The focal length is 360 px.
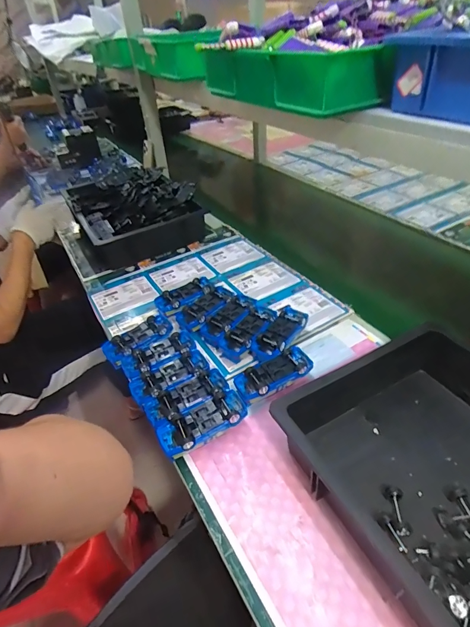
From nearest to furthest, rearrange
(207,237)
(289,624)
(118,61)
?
(289,624)
(207,237)
(118,61)

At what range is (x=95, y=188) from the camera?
1.192 m

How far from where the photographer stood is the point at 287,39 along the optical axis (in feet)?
1.891

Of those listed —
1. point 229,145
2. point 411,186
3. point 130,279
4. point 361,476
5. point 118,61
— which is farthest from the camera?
point 229,145

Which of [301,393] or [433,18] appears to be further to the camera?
[433,18]

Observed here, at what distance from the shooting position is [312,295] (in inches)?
30.82

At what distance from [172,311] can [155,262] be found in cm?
24.5

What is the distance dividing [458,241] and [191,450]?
857 mm

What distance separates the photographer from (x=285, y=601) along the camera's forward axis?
38.8cm

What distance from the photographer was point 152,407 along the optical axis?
1.880 feet

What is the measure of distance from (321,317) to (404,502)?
36.1 cm

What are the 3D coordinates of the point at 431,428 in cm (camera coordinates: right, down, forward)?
(28.1, 16.5, 52.0)

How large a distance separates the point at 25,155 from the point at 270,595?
2212 millimetres

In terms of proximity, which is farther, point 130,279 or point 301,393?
point 130,279

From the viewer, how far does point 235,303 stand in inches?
28.26

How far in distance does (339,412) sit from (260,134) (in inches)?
51.54

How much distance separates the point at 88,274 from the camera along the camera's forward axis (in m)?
0.980

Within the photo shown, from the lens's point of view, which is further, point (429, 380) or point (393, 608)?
point (429, 380)

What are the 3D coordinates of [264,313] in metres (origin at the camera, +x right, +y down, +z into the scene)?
(0.057, -0.001, 0.703)

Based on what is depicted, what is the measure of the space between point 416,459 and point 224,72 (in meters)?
0.738

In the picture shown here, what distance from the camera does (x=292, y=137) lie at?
1.875 meters

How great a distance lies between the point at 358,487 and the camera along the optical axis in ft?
1.532

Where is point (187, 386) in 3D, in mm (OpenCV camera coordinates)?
(-75, 115, 575)
